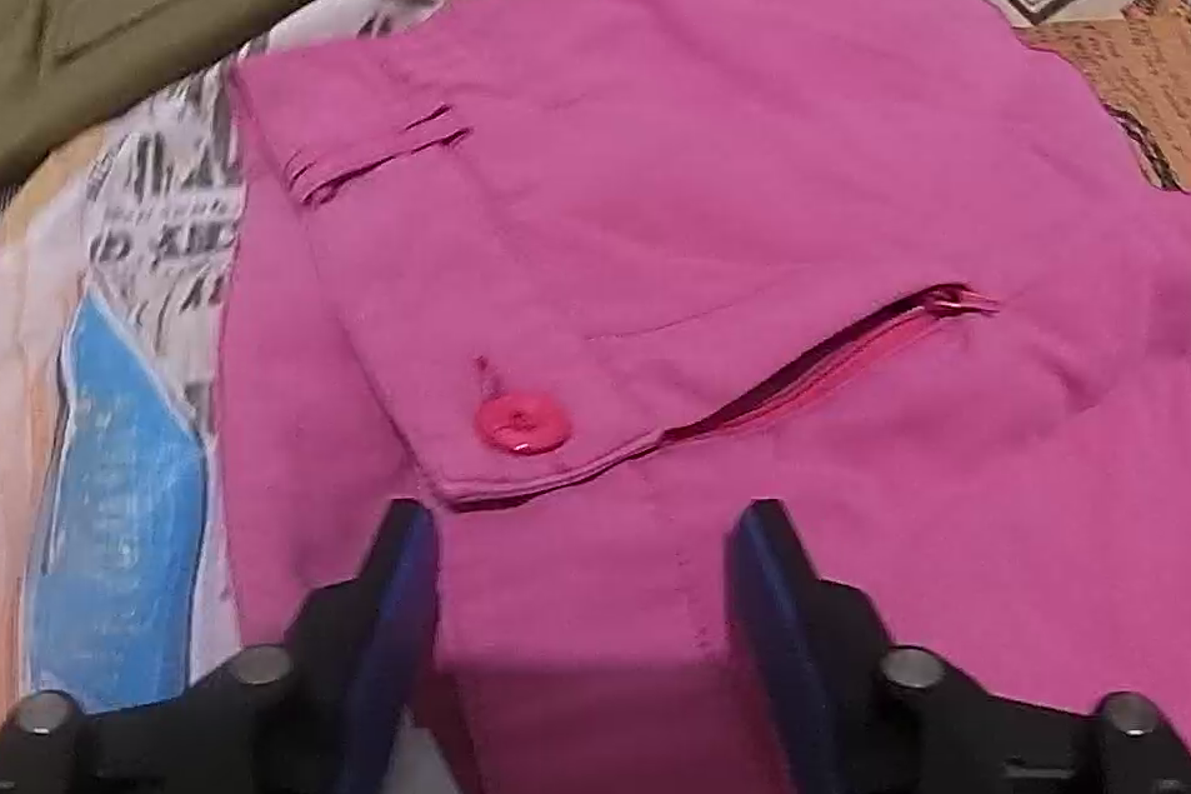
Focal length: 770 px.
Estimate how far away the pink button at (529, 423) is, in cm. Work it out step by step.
Physical span ≈ 1.7 cm
Opposite edges: (474, 423), (570, 423)
Span in pixels = 570 - 474 = 96 px
Distance from the camera = focal length · physical span / span in pixels = 770 · 1.7 / 96 = 13.6 cm
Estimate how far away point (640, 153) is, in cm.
20.0
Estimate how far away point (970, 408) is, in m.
0.154
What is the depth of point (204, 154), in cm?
20.5
